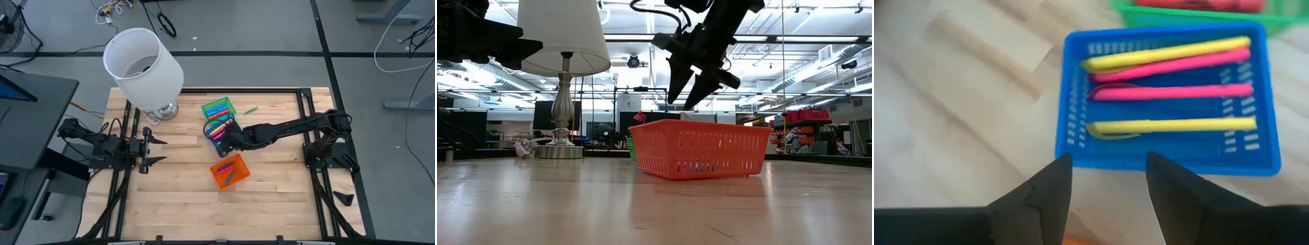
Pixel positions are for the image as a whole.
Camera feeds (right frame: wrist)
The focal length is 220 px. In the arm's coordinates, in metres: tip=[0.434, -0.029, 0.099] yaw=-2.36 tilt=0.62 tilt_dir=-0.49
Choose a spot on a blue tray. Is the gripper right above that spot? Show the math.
Blue tray: at (1187, 148)
Going straight down, the gripper lands at: (1120, 165)
Gap right in the image ≈ 0.058 m
Gap up in the image ≈ 0.017 m
Image right, in the arm's axes = (cos(yaw), sin(yaw)) = (cos(-2.36), sin(-2.36)) = (-0.710, -0.704)
Image up, in the arm's axes = (-sin(yaw), cos(yaw)) = (0.704, -0.710)
Move = gap right · image right + gap up · image up = 0.058 · (-0.710, -0.704) + 0.017 · (0.704, -0.710) = (-0.029, -0.053) m
Goal = tip + move = (0.434, -0.029) + (-0.029, -0.053) = (0.405, -0.082) m
Length of the move = √((-0.029)² + (-0.053)²) = 0.060 m
Lined up (within 0.02 m)? 0.060 ≥ 0.02, so no
